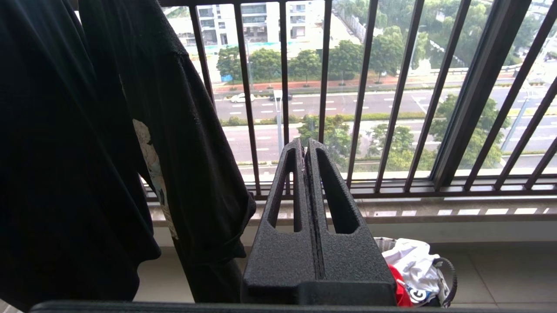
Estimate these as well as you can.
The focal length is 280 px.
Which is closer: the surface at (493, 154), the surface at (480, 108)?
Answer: The surface at (480, 108), I think.
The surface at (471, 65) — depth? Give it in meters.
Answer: The camera is 0.904 m from the surface at (471, 65).
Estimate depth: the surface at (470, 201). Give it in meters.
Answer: Around 1.181 m.
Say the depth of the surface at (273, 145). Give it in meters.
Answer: I'd estimate 1.098 m.
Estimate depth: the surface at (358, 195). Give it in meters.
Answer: About 1.175 m from the camera.
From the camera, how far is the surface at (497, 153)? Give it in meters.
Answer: About 1.116 m from the camera.
